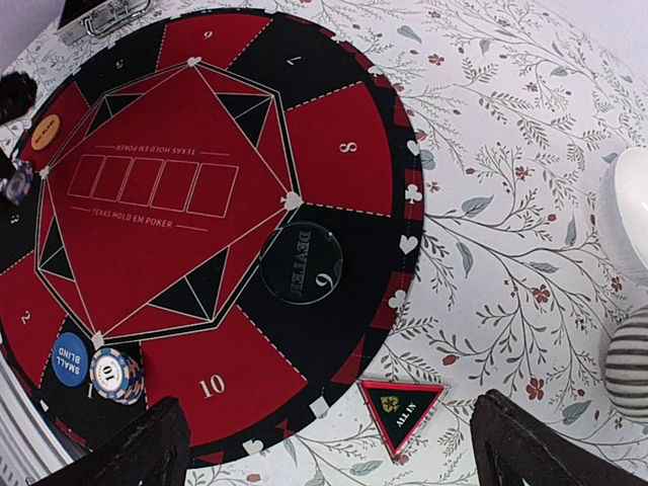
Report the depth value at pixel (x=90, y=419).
~21.9 centimetres.
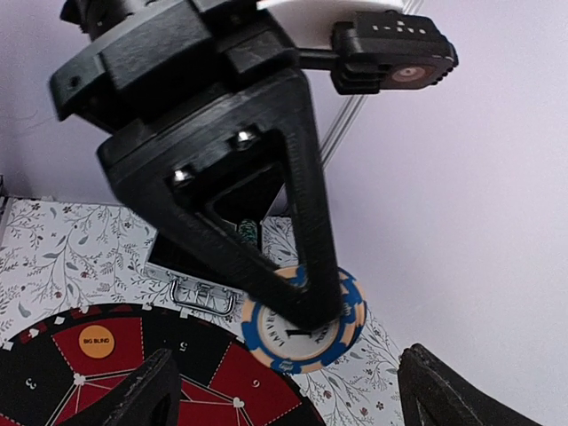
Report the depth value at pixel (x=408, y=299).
~56.7 centimetres.
